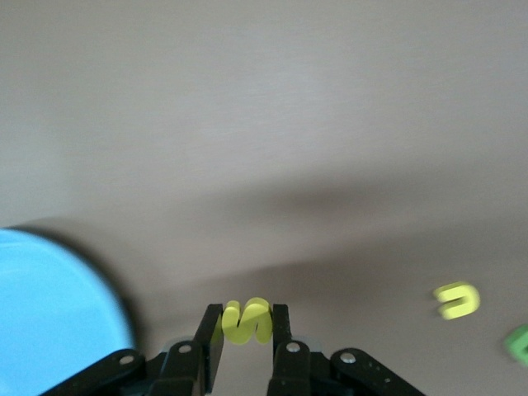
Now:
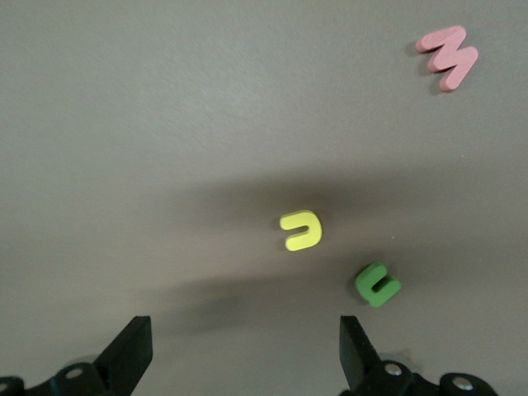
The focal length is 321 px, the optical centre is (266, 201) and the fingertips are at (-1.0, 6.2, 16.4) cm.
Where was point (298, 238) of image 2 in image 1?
[453, 308]
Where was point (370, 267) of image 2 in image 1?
[520, 331]
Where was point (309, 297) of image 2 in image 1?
[463, 357]
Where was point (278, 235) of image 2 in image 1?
[434, 305]
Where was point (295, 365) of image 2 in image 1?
out of view
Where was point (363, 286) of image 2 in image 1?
[514, 348]
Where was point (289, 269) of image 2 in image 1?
[445, 333]
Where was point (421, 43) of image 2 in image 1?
out of view
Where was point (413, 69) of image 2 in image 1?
out of view
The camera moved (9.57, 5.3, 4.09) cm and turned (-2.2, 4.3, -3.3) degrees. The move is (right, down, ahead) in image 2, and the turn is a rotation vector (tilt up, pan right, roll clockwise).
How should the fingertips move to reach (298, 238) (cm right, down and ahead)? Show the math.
In image 1: (453, 308)
Lens distortion: small
Without the rotation = (453, 308) rotated by (2.2, -4.3, 3.3) degrees = (414, 300)
Disparity in x = 414 - 298 = 116 px
Pixels from centre = 414 - 266 = 148 px
Depth = (focal length * move right - pixels from centre * move ahead) / disparity = (321 * 9.57 - 148 * 4.09) / 116 = (3071.97 - 605.32) / 116 = 2466.65 / 116 = 21.3 cm
Right of the camera = (x - centre x) * depth / focal length = (298 - 266) * 21.3 / 321 = 2.1 cm
Down from the camera = (y - centre y) * depth / focal length = (238 - 201) * 21.3 / 321 = 2.5 cm
Offset = (right, down, depth) - fingertips = (2.1, 2.5, 21.3) - (-1.0, 6.2, 16.4) = (3.1, -3.7, 4.9) cm
Between the fingers? no
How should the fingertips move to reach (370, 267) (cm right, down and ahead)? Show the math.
In image 1: (520, 331)
Lens distortion: small
Without the rotation = (520, 331) rotated by (2.2, -4.3, 3.3) degrees = (473, 323)
Disparity in x = 473 - 370 = 103 px
Pixels from centre = 473 - 266 = 207 px
Depth = (focal length * move right - pixels from centre * move ahead) / disparity = (321 * 9.57 - 207 * 4.09) / 103 = (3071.97 - 846.63) / 103 = 2225.34 / 103 = 21.6 cm
Right of the camera = (x - centre x) * depth / focal length = (370 - 266) * 21.6 / 321 = 7.0 cm
Down from the camera = (y - centre y) * depth / focal length = (267 - 201) * 21.6 / 321 = 4.4 cm
Offset = (right, down, depth) - fingertips = (7.0, 4.4, 21.6) - (-1.0, 6.2, 16.4) = (8.0, -1.8, 5.2) cm
Between the fingers? no
